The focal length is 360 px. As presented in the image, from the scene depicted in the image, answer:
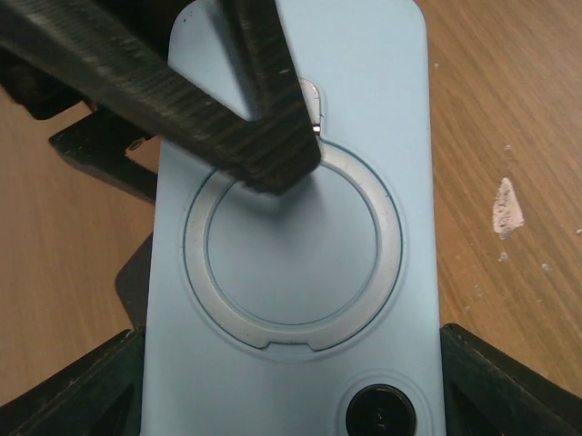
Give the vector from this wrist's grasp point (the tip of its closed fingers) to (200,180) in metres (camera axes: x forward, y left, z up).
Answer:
(0.000, 0.025, 0.045)

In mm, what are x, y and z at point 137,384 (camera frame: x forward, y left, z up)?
(91, 39, -42)

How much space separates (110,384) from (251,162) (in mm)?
58

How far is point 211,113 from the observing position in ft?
0.234

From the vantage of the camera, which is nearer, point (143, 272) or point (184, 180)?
point (184, 180)

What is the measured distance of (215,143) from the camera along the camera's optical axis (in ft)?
0.231

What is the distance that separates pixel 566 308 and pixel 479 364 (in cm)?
12.5

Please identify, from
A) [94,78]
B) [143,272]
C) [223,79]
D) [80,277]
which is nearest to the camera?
[94,78]

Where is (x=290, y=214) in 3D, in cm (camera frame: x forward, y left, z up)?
(9.2, 0.0, 0.2)

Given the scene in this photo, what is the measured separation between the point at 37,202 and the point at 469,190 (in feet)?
1.425

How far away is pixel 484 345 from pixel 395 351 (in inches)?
0.76

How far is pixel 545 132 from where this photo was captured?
17.3cm

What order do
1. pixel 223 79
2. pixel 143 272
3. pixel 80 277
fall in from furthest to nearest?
pixel 80 277 → pixel 143 272 → pixel 223 79

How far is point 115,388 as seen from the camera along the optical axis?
7.9 centimetres

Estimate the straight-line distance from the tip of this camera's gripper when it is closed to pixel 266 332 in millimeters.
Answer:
13

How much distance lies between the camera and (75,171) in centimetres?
36.8

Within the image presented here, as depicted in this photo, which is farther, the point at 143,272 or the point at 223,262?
the point at 143,272

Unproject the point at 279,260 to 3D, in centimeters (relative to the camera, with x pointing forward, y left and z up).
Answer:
(9.0, 0.3, -1.0)

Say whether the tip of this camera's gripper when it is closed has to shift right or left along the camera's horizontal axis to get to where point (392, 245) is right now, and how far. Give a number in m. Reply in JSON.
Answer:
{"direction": "right", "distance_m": 0.025}

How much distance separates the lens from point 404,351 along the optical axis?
0.085m

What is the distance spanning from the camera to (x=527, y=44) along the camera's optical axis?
0.180 metres

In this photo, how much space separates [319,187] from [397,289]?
0.032 m

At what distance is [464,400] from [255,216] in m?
0.066

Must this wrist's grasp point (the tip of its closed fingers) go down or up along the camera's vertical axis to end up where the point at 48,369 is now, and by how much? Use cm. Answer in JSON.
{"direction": "down", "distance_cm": 11.4}

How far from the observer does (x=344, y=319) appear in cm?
8.6

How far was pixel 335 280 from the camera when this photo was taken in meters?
0.088
